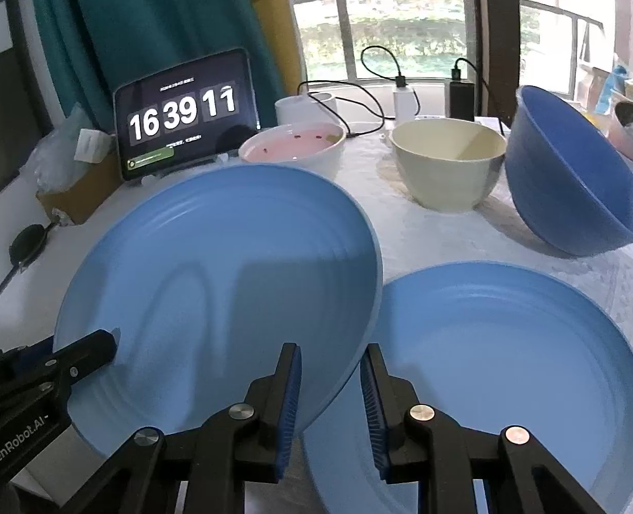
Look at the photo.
Find the depth of the cream bowl located at (450, 161).
Answer:
23.6 cm
Estimate depth: the tablet clock located at (187, 115).
Answer:
44.6 cm
Tell me how far into the scene the pink bowl located at (293, 148) sits, measured from the camera.
Answer:
38.7 cm
the depth at pixel (478, 154)?
Answer:
30.5 cm
What's the depth of pixel (391, 231) in this frame?
Answer:
28.3 cm
Say the depth of pixel (281, 3).
Answer:
36.2 cm
Is it pixel (238, 67) or pixel (519, 240) that's closer to the camera?
Answer:
pixel (519, 240)
Pixel (411, 93) is how far from the camera?
Answer:
37.3 cm
